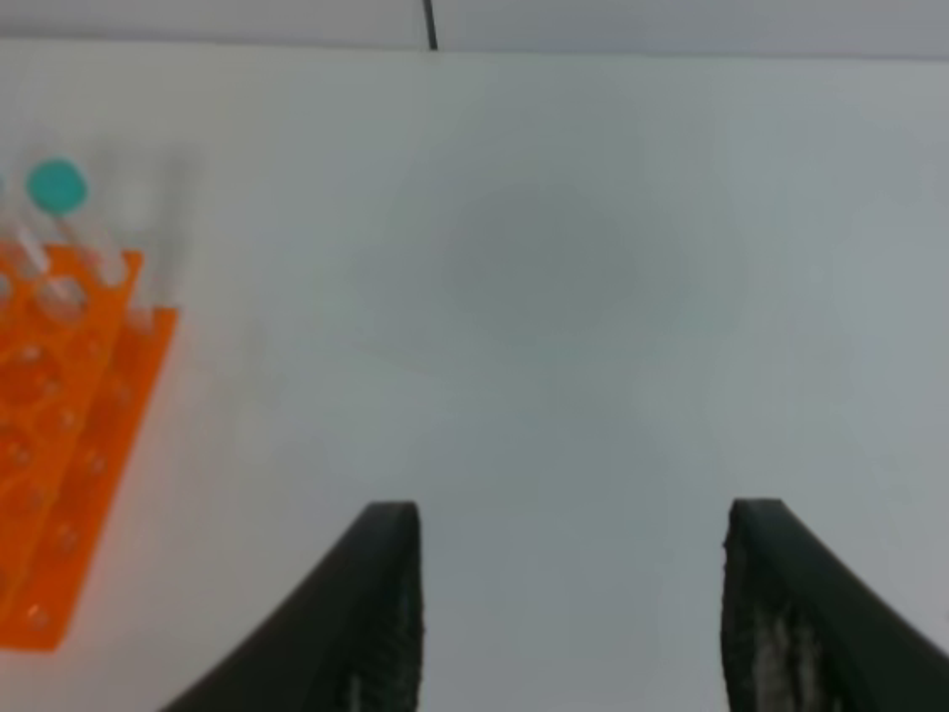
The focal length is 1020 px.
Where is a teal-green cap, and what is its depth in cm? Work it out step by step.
Pixel: (58, 189)
Edge pixels: (57, 159), (57, 214)
Size in the image = 214 − 159 = 55 px
True size ≈ 2.0 cm
Depth = focal length × true size ÷ size in the image = 1020 × 2.0 ÷ 55 = 37.1 cm
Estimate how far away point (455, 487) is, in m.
0.448
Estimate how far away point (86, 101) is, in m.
0.550
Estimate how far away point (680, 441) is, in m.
0.462
